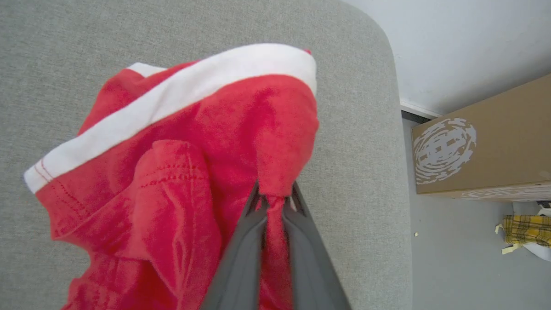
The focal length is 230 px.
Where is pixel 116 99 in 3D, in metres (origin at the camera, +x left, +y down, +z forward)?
(0.083, -0.029, 0.115)

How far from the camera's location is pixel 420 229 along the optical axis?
697 millimetres

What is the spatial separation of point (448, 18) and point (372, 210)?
0.463m

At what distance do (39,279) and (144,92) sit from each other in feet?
0.497

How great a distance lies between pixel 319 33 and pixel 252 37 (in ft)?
0.313

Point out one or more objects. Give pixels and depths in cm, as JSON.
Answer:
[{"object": "cardboard box", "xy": [502, 144], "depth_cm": 54.2}]

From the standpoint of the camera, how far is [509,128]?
53.2 cm

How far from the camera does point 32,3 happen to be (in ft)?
0.563

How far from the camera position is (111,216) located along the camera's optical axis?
0.368 feet

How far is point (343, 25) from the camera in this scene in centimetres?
31.0

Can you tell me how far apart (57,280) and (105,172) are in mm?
101

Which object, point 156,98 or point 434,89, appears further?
point 434,89

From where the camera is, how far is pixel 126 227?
0.378ft

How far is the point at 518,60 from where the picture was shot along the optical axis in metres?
0.512

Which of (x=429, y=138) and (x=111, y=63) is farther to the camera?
(x=429, y=138)

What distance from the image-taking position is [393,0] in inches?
16.55

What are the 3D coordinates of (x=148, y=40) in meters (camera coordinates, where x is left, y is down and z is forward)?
(0.113, -0.102, 0.197)

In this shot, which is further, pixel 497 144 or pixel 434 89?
pixel 434 89
